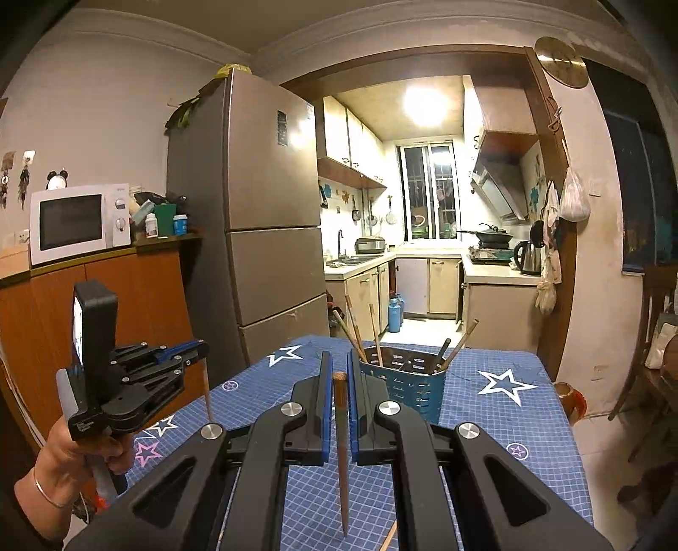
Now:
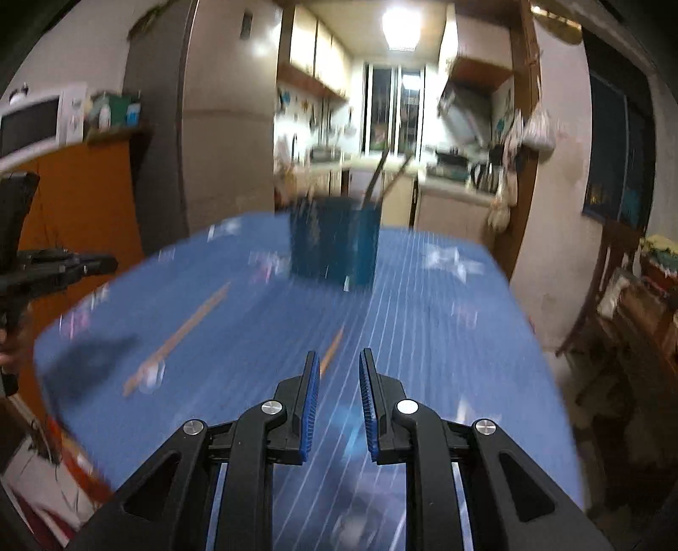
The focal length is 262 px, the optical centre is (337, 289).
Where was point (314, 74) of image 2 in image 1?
[351, 164]
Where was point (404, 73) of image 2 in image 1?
[434, 151]
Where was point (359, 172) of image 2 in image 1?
[405, 261]
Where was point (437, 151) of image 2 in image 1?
[478, 233]
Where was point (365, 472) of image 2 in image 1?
out of view
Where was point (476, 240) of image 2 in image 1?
[525, 326]
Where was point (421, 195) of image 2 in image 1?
[468, 286]
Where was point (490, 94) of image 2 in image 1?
[518, 160]
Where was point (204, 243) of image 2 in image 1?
[266, 368]
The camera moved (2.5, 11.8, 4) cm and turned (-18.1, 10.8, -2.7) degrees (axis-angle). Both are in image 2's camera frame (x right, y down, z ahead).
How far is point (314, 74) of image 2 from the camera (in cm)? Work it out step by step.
Same point in image 1: (351, 164)
Lens distortion: too large to triangulate
Depth by eye ~ 171.7 cm
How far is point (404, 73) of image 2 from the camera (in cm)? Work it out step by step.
Same point in image 1: (434, 151)
Lens distortion: too large to triangulate
Depth by eye ~ 247.7 cm
